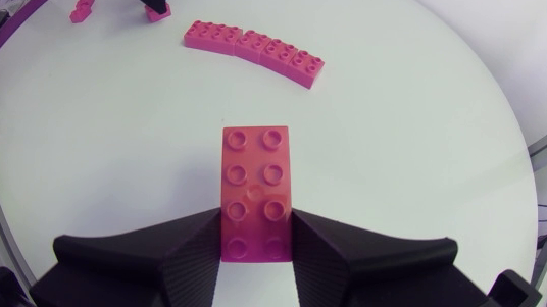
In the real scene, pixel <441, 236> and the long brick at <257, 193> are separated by 0.229 meters, point to point.
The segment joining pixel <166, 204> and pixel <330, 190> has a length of 0.142 meters.
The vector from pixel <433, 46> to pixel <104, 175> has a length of 0.553 meters.
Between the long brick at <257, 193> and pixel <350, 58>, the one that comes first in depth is the long brick at <257, 193>.
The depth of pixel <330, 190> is 0.202 meters.
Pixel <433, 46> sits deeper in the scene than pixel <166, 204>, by 0.166 meters.
